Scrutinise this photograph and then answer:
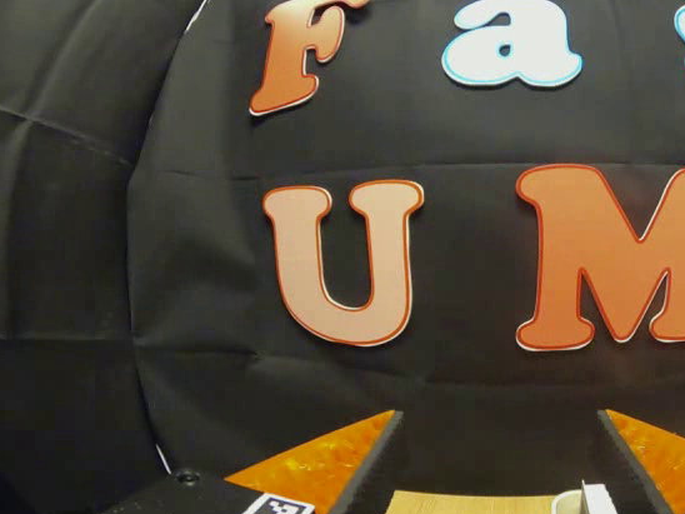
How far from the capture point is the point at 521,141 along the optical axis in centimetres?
55.8

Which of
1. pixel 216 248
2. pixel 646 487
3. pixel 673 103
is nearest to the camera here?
pixel 646 487

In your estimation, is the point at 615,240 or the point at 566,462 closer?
the point at 615,240

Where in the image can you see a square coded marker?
(278, 512)

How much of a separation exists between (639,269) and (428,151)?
0.408 metres

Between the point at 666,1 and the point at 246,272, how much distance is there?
103.9 cm

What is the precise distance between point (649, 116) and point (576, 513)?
712 mm

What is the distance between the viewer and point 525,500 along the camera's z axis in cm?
62.1

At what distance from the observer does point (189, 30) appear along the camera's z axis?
2.798ft

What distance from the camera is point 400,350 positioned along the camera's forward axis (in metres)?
0.681

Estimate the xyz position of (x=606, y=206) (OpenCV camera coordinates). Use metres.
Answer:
(0.392, -0.084, 0.499)

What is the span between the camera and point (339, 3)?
719mm

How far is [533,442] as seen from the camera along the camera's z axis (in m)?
0.608

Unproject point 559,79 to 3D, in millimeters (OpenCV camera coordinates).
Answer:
(335, -337, 524)

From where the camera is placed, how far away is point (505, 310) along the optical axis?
0.593 m

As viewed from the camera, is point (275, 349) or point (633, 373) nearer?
point (633, 373)

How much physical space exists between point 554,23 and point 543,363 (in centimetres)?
68.5

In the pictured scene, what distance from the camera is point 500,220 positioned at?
22.89 inches
